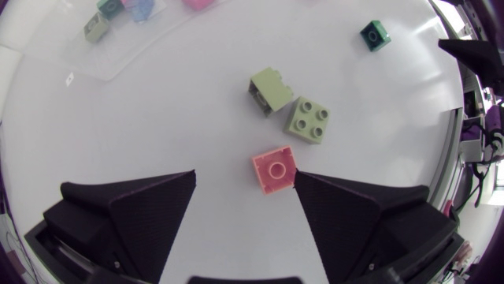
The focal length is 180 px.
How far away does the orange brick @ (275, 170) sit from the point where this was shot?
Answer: 135 mm
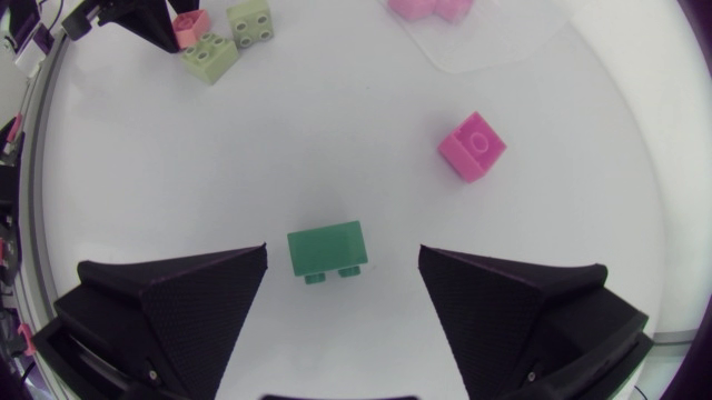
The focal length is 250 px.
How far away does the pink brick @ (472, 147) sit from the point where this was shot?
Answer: 136 mm
